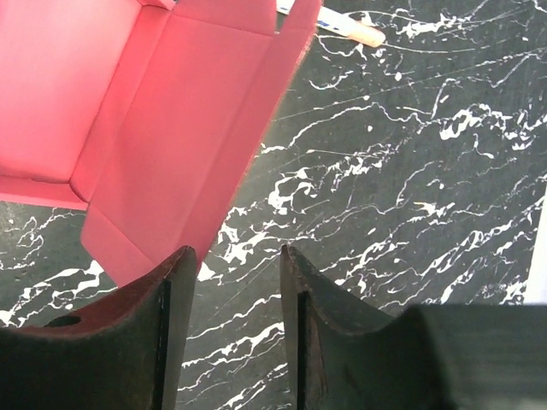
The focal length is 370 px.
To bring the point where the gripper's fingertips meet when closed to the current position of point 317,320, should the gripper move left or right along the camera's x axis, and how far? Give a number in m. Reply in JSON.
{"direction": "right", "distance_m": 0.024}

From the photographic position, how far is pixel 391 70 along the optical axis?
312 mm

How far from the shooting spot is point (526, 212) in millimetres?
492

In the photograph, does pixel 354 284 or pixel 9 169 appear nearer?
pixel 9 169

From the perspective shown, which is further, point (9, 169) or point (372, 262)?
point (372, 262)

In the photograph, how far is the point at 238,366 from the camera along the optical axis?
1.132 ft

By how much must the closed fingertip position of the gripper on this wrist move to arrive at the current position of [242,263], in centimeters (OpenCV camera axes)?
(-1.1, 2.9, 15.8)

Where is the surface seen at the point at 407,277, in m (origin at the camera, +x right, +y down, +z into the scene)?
(0.149, 0.081, 0.420)

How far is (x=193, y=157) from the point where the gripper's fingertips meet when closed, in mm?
48

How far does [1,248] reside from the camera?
21.6 centimetres

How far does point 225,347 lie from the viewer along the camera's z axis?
1.076 ft

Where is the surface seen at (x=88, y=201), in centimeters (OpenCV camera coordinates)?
(-10.6, -0.2, 20.6)

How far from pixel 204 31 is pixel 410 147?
0.241 meters

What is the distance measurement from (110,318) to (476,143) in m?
0.417

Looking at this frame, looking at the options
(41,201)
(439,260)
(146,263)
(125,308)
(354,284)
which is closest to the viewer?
(125,308)

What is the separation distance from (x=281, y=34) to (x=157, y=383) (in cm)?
13.1

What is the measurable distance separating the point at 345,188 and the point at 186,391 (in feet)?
0.756

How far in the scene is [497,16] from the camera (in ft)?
1.144

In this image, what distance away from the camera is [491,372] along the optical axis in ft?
0.102

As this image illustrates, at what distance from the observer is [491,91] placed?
38.1 cm

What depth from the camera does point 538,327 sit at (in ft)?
0.111

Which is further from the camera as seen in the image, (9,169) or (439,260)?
(439,260)

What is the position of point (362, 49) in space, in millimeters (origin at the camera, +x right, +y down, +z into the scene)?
(69, -120, 292)

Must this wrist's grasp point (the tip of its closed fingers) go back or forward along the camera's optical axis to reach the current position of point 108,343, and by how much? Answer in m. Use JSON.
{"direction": "back", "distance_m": 0.092}

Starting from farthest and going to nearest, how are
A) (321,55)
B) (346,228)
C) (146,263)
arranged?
(346,228) > (321,55) > (146,263)

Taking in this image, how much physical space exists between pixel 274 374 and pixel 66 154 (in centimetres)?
28.6

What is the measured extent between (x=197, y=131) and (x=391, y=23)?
212 millimetres
